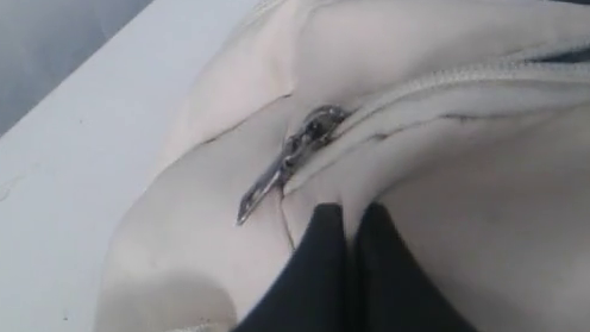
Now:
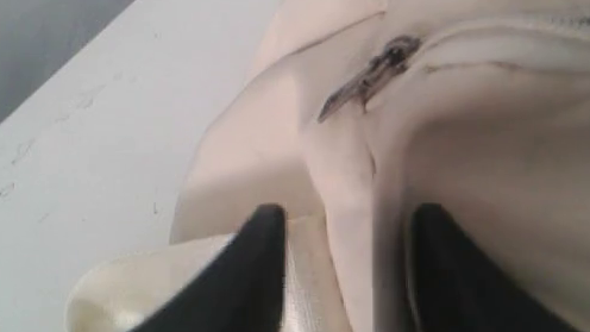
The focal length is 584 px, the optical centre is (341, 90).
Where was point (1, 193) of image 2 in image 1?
out of view
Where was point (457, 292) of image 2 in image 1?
on the gripper
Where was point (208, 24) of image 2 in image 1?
[143, 101]
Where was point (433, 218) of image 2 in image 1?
on the gripper
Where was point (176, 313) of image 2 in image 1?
on the gripper
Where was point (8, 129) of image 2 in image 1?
out of view
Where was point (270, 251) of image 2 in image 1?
on the gripper
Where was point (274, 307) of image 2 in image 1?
on the gripper
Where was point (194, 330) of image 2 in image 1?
on the gripper
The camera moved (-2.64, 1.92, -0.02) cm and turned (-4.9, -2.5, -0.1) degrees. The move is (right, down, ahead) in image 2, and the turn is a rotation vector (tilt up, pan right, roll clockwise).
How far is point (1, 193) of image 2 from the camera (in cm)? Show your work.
In image 1: out of view, so can't triangulate
Depth: about 34.6 cm
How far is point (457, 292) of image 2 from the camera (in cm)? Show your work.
In image 1: it moves with the camera, so can't triangulate
Depth: about 8.4 cm
